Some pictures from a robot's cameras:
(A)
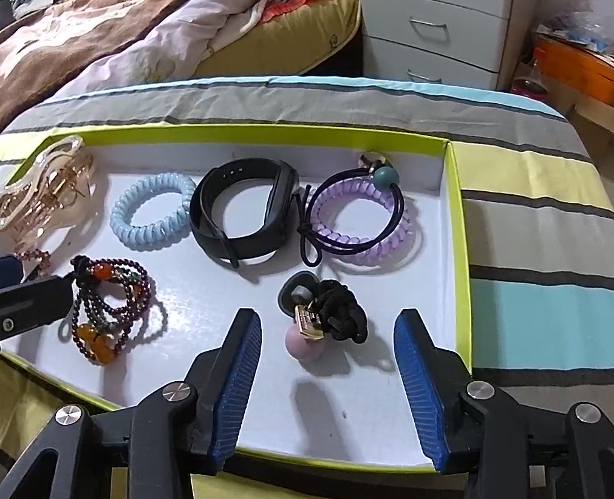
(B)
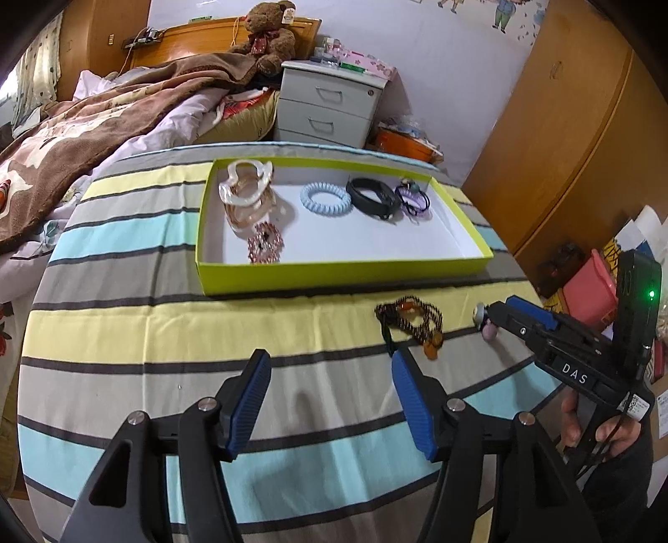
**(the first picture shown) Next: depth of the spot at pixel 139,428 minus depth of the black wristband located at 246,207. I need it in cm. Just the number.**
-13.2

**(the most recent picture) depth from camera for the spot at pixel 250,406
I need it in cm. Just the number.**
8.6

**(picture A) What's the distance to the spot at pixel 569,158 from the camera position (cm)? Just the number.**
20.4

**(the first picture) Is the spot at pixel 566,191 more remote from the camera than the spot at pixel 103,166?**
no

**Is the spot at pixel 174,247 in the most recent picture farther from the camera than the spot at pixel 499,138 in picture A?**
no

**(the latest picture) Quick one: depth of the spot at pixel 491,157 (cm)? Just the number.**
97.4

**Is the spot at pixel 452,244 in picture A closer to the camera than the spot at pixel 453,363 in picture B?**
yes

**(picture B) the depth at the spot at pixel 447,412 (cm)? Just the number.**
7.2

